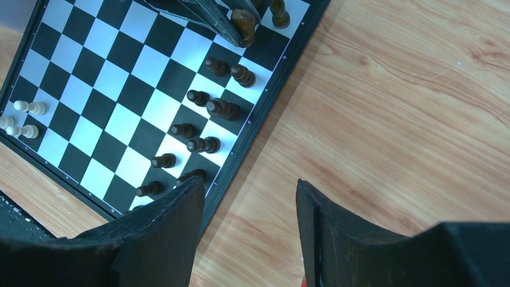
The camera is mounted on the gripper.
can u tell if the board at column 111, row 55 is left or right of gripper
Should be left.
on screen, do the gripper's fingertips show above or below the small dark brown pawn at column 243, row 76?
The gripper's fingertips appear below the small dark brown pawn at column 243, row 76 in the 2D image.
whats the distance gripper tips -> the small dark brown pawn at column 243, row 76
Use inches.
5.0 in away.
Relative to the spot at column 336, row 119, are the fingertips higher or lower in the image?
In the image, the fingertips appear lower than the spot at column 336, row 119.
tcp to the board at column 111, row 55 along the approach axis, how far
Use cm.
Around 19.5 cm to go.
